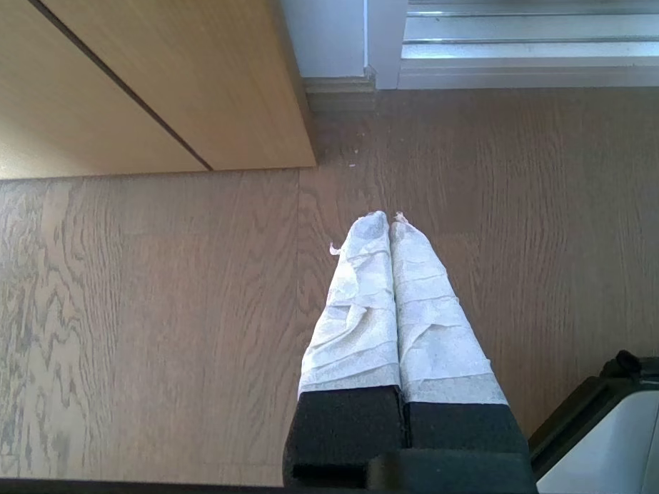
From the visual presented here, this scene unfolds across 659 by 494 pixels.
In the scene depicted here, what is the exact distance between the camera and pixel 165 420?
0.671 metres

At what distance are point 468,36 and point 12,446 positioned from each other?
88.3 cm

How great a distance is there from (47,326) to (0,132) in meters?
0.300

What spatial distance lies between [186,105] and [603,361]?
0.633m

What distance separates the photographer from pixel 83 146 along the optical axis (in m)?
0.584

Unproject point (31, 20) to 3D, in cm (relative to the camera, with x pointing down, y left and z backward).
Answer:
(-16.6, 21.8, -34.2)

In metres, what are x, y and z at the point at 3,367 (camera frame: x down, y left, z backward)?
(0.180, 0.487, -0.696)

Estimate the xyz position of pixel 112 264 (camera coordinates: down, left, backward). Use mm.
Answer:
(26, 324, -697)

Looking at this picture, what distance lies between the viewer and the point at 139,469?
665 mm

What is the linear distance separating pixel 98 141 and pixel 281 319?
334mm

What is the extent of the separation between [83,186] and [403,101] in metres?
0.506

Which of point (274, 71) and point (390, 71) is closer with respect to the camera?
point (274, 71)

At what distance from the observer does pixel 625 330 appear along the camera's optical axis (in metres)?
0.638

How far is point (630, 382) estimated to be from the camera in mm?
398

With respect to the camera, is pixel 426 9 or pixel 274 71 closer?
pixel 274 71

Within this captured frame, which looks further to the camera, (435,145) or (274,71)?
(435,145)

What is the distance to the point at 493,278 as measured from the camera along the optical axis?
66.2 centimetres

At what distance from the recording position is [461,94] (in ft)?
2.303

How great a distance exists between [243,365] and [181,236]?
21.3 centimetres

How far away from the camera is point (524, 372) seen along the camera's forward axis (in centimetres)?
64.2

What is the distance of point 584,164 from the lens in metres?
0.675
